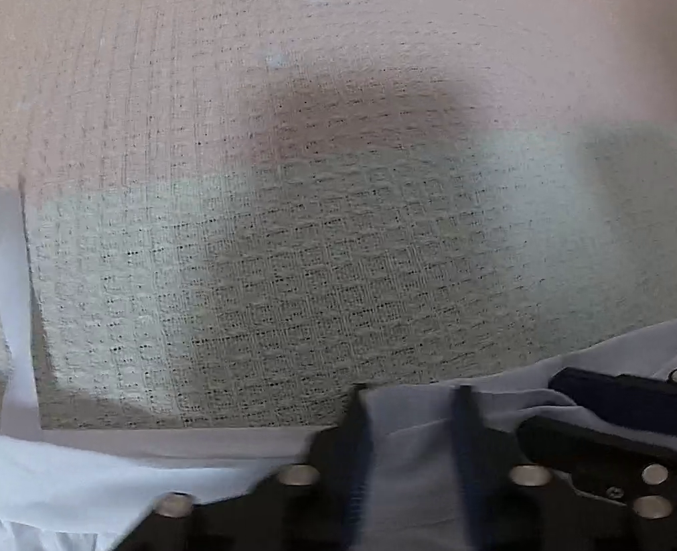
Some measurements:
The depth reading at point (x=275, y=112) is 0.146 m.
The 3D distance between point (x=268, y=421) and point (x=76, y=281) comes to 0.081 m.
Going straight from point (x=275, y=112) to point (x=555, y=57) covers 0.156 m.
